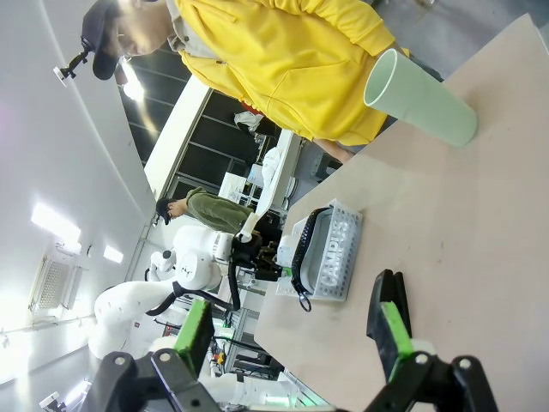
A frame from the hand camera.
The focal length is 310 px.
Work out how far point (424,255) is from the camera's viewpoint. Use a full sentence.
In this image, the depth of point (424,255) is roughly 16.3 inches.

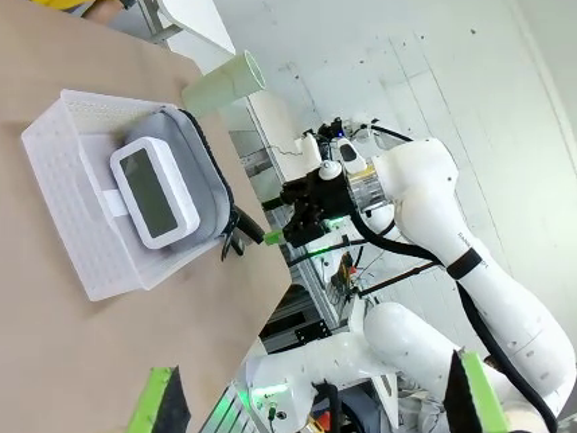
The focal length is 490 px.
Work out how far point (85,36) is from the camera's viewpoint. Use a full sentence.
In this image, the depth of point (85,36) is roughly 26.2 inches.

